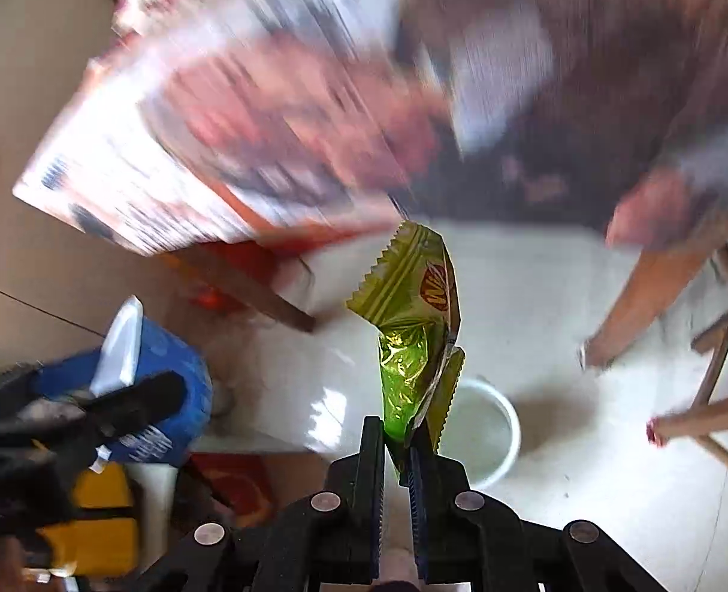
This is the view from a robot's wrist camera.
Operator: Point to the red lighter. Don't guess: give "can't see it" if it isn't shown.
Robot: can't see it
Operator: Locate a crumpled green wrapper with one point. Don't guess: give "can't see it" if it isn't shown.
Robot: (416,325)
